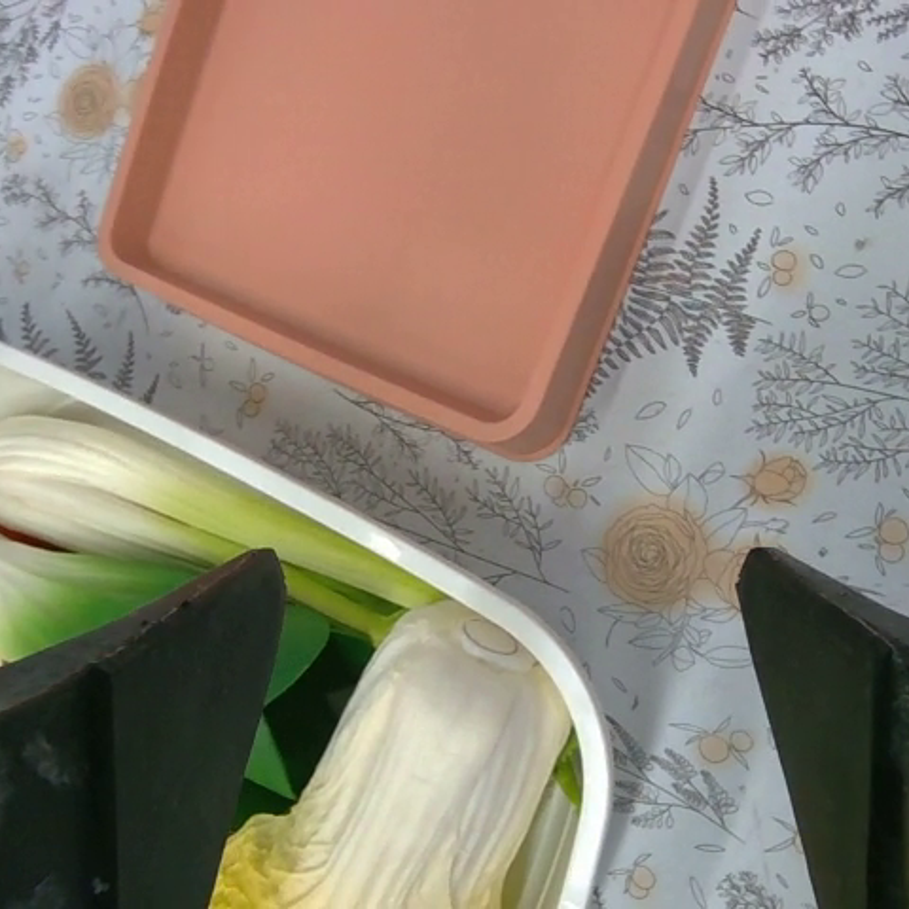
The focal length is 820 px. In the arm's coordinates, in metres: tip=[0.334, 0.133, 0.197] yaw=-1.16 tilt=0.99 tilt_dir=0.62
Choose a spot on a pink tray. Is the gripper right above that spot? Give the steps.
Pink tray: at (398, 156)
Spot straight below the gripper: (659, 547)
Error right in the picture ≈ -0.103 m
Error up in the picture ≈ 0.166 m
Picture right, in the arm's axes = (cos(yaw), sin(yaw)) = (cos(-1.16), sin(-1.16)) = (0.399, -0.917)
Picture up, in the arm's axes = (-sin(yaw), cos(yaw)) = (0.917, 0.399)
Move = error right × picture right + error up × picture up = -0.103 × (0.399, -0.917) + 0.166 × (0.917, 0.399) = (0.111, 0.161) m
New position = tip + move = (0.334, 0.133) + (0.111, 0.161) = (0.445, 0.294) m
Distance to move = √(0.111² + 0.161²) = 0.196 m
Lined up (within 0.02 m)? 0.196 ≥ 0.02, so no
